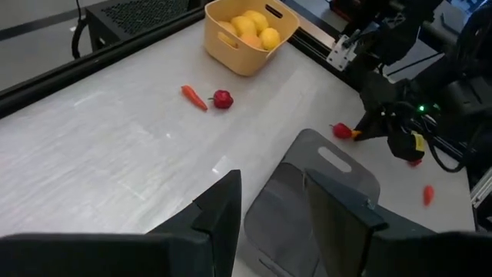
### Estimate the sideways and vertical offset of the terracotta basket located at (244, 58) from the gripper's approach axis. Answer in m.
left by 0.017, up by 0.042

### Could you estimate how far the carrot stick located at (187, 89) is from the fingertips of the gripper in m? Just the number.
0.348

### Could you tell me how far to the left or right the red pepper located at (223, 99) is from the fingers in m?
left by 0.053

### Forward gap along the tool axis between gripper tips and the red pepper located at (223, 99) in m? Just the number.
0.324

